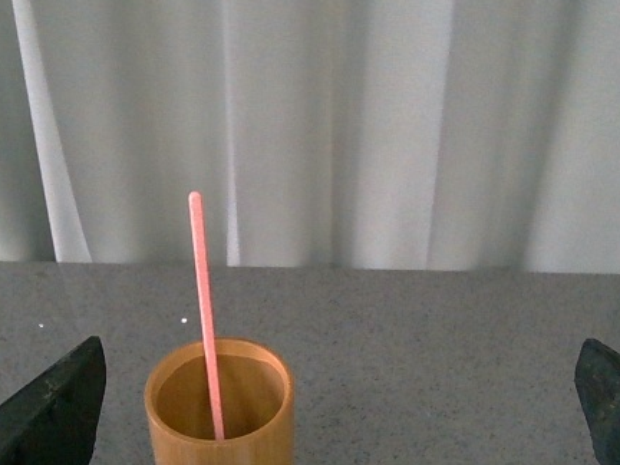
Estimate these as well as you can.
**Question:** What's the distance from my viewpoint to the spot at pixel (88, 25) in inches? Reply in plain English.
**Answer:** The spot at pixel (88, 25) sits about 20.1 inches away.

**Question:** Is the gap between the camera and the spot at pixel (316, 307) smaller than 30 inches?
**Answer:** Yes

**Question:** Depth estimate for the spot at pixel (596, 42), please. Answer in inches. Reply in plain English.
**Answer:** I'd estimate 20.9 inches.

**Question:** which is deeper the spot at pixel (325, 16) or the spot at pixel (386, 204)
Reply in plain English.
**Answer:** The spot at pixel (386, 204) is the more distant one.

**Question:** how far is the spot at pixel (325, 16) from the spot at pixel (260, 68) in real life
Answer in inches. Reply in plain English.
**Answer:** Just about 3.0 inches.

